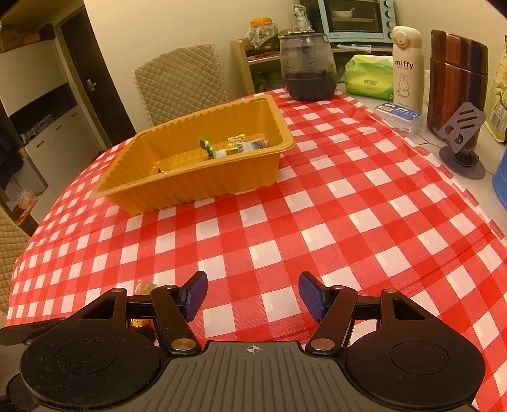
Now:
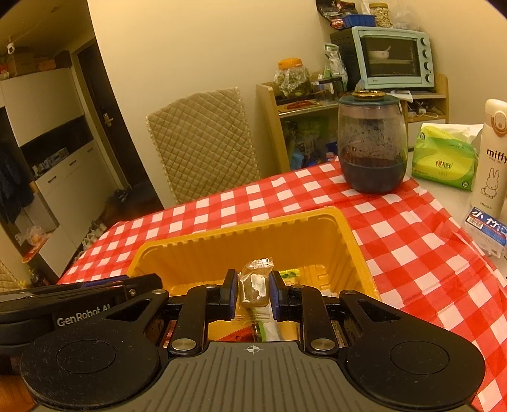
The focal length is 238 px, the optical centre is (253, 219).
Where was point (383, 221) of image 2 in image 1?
[312, 113]
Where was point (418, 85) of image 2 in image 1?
[380, 40]
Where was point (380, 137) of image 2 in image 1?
[307, 57]
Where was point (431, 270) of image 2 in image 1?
[343, 132]
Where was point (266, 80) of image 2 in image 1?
[239, 36]
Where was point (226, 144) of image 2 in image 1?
[203, 90]
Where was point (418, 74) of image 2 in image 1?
[380, 31]
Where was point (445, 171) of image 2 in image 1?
[371, 87]
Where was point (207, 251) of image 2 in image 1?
[182, 129]
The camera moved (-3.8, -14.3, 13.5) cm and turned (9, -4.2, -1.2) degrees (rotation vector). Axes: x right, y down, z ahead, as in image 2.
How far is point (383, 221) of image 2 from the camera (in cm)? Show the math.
Match in image 1: (312, 113)
Lens distortion: too large to triangulate
Estimated depth ≈ 31.2 cm
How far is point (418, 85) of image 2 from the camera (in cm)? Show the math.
Match in image 1: (380, 40)
Lens distortion: too large to triangulate
Estimated depth ≈ 78.7 cm
